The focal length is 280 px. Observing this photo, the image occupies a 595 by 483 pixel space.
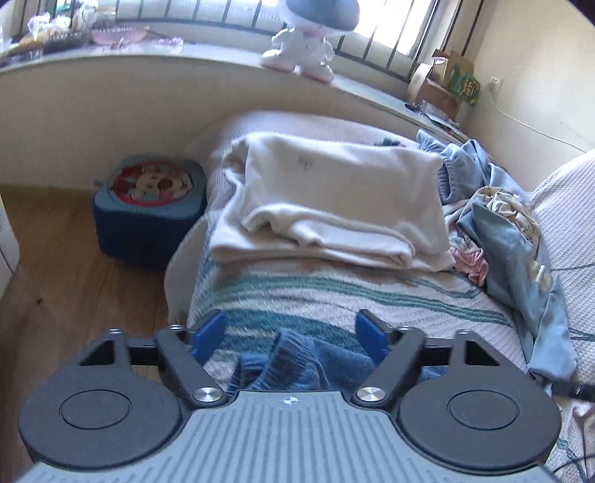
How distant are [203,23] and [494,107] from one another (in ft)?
4.157

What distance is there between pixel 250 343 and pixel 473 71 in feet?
5.004

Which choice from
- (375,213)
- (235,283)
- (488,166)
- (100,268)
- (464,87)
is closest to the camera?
(235,283)

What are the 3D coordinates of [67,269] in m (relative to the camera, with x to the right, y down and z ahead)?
(-0.607, 0.058, 0.579)

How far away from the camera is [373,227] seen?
1.119ft

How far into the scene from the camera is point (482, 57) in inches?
33.89

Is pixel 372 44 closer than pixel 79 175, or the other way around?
pixel 79 175

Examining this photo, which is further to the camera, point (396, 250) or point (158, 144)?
point (158, 144)

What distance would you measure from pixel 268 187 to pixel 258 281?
0.113 metres

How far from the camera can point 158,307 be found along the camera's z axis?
61.3cm

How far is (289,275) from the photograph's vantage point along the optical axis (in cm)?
26.7

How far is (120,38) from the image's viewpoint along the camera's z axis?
578 mm

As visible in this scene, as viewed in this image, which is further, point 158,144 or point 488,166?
point 158,144

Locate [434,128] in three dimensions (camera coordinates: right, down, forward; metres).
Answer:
(0.451, -0.375, 0.722)

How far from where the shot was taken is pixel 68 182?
666mm

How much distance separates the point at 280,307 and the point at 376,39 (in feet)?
4.122

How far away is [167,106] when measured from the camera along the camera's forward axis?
0.585 m

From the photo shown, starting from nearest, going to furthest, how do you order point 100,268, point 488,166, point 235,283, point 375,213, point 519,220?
1. point 235,283
2. point 375,213
3. point 519,220
4. point 488,166
5. point 100,268

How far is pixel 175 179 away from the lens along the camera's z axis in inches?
24.34

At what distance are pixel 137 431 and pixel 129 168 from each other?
2.334 ft

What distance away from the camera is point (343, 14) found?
1.570 feet

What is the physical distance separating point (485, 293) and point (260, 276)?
370 mm

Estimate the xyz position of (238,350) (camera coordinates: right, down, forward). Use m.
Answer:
(-0.042, 0.084, 0.218)
